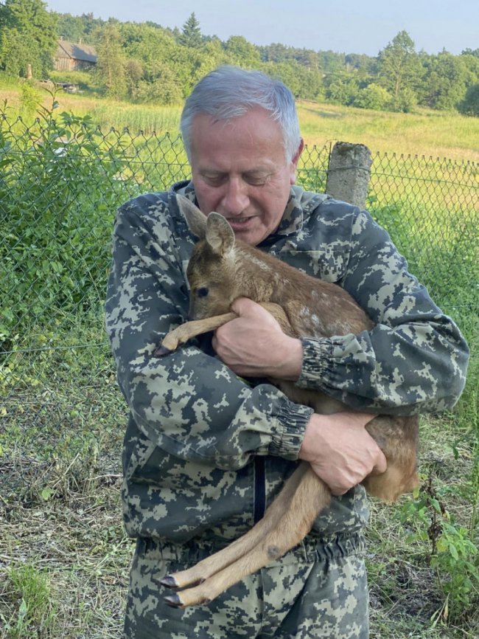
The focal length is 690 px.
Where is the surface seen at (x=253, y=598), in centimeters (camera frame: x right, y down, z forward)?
(5, 101, 251)

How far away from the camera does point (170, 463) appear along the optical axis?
2434 millimetres

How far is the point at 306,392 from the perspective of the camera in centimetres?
269

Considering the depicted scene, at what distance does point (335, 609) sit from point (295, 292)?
4.07ft

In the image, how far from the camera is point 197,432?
7.47ft

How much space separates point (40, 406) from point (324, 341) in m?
4.31

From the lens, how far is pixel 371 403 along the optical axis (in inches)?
95.4

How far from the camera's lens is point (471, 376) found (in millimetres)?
7480

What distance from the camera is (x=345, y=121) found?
41438 mm

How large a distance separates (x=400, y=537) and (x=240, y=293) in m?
3.25

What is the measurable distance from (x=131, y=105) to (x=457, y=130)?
1898 centimetres

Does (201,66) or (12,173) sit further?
(201,66)

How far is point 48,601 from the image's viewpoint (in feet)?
14.5

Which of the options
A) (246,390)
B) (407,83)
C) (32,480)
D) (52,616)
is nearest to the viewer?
(246,390)

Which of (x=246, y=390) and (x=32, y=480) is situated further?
(x=32, y=480)

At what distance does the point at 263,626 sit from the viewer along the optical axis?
99.8 inches

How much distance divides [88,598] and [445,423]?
4.31m

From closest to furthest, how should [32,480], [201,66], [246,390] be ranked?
1. [246,390]
2. [32,480]
3. [201,66]

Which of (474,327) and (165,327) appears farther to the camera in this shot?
(474,327)

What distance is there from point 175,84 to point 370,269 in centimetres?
4684

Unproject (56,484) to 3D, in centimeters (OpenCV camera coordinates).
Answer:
(-151, 136, 571)

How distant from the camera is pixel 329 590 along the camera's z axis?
260 centimetres

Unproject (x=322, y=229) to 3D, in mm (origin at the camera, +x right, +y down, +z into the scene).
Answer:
(334, -364, 2787)
